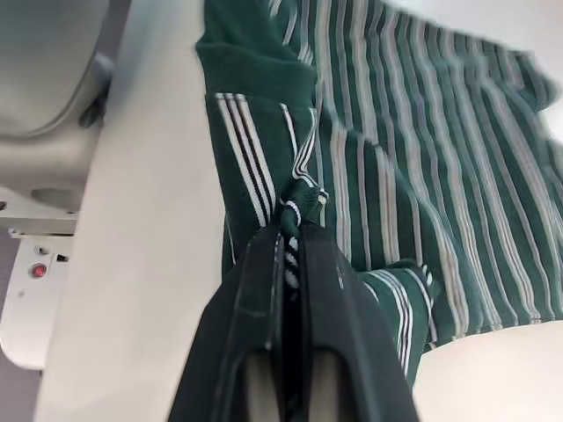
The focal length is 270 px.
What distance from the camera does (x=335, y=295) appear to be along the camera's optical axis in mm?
59

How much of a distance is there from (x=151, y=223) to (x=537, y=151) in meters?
0.334

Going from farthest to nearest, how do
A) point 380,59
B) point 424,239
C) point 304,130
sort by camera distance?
point 380,59 → point 424,239 → point 304,130

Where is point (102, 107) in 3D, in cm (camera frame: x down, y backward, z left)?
(-8.2, -19.2, 13.1)

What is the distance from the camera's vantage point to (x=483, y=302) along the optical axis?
0.642 feet

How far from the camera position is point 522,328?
0.629 ft

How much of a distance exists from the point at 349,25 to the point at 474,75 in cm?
14.0

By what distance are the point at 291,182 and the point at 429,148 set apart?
0.197m

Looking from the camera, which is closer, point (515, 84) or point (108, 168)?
point (108, 168)

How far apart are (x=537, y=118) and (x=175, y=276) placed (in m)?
0.359

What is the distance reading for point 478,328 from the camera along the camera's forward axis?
7.06 inches

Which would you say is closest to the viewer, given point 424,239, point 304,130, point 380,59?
point 304,130

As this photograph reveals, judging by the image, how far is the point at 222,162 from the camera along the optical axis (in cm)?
10.9

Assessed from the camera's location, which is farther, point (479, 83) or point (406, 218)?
point (479, 83)

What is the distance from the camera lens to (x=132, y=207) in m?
0.173

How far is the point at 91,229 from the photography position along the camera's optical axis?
16.5 centimetres

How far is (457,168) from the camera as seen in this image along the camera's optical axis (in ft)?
0.785

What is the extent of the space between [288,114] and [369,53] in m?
0.201

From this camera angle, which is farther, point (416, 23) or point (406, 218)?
point (416, 23)

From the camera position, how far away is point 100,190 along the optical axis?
0.174 metres

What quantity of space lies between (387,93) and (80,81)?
231 millimetres

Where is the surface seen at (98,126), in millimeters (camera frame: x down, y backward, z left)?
(-67, -187, 130)

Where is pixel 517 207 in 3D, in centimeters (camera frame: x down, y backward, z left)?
(-1.2, -22.2, -19.5)
